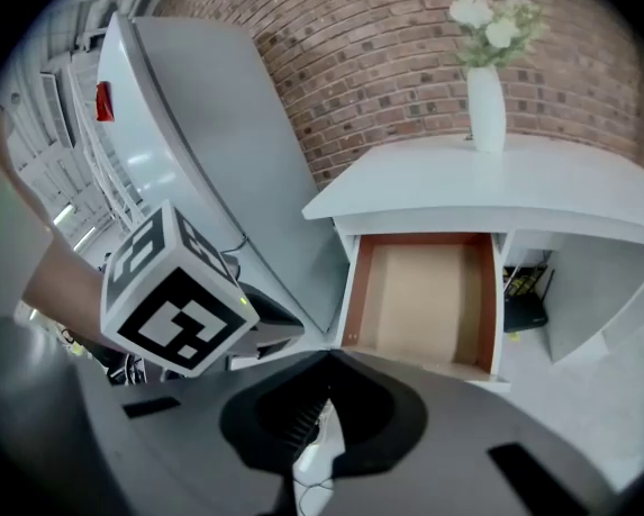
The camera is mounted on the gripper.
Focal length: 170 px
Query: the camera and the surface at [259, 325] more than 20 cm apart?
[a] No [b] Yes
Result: [a]
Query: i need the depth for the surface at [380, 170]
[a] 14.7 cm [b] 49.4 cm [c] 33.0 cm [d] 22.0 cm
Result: [c]
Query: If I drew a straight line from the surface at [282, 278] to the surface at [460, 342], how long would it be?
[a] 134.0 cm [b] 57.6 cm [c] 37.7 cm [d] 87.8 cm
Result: [b]
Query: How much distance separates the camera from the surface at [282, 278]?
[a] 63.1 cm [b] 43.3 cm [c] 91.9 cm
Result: [a]
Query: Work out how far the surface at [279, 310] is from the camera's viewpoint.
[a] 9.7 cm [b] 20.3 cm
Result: [b]
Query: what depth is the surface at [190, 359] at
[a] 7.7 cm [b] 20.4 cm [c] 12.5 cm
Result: [a]
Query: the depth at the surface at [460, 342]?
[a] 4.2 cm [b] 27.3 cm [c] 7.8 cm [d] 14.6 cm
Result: [b]
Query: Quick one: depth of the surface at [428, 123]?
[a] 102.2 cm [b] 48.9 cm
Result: [b]
